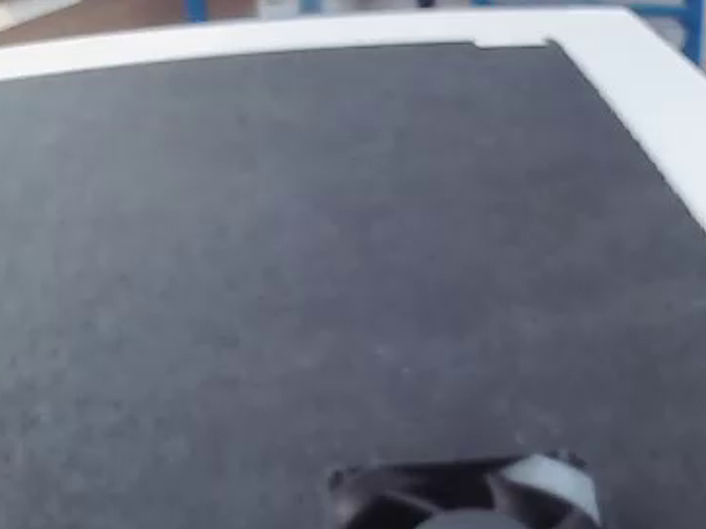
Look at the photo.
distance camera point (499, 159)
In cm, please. ~70.0 cm
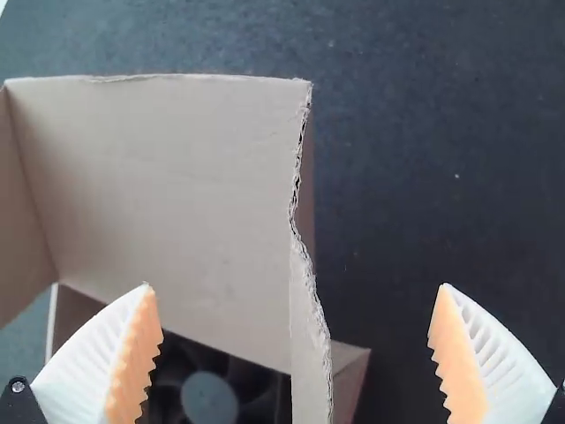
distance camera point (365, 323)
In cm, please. ~28.1 cm
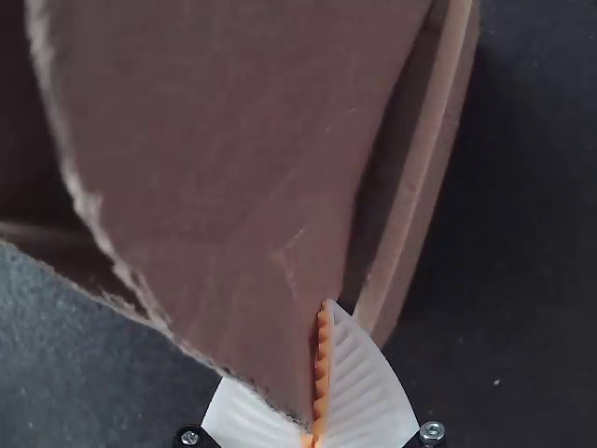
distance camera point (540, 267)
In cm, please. ~18.7 cm
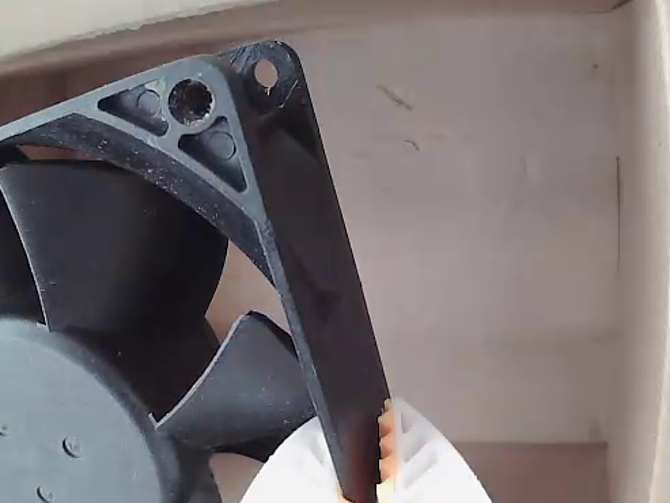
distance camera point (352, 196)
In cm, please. ~20.3 cm
